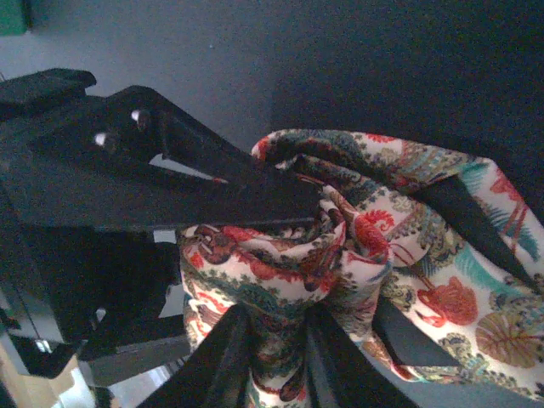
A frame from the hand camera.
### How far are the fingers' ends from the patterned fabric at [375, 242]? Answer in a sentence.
The patterned fabric is 1.4 in away.

